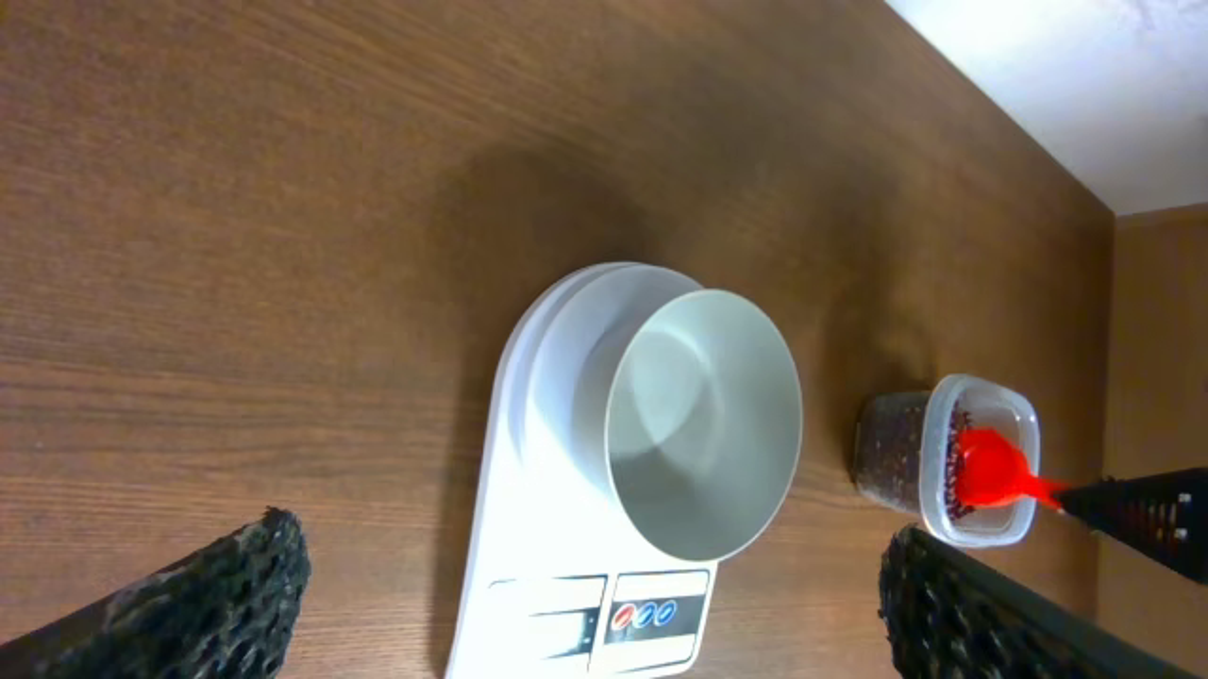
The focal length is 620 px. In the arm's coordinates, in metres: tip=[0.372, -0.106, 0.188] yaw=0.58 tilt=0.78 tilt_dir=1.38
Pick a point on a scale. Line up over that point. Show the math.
Scale: pixel (586, 606)
Going straight down, the gripper lands at: (336, 445)
Gap right in the picture ≈ 0.119 m
Gap up in the picture ≈ -0.085 m
Picture right, in the arm's axes = (cos(yaw), sin(yaw)) = (cos(0.58), sin(0.58)) = (0.836, 0.548)
Picture up, in the arm's axes = (-sin(yaw), cos(yaw)) = (-0.548, 0.836)
Move = gap right * picture right + gap up * picture up = 0.119 * (0.836, 0.548) + (-0.085) * (-0.548, 0.836) = (0.146, -0.006) m
Target = tip + move = (0.372, -0.106) + (0.146, -0.006) = (0.518, -0.112) m
Length of the move = sqrt(0.146^2 + (-0.006)^2) = 0.146 m
Lined up to begin with (within 0.02 m)? 0.146 >= 0.02, so no
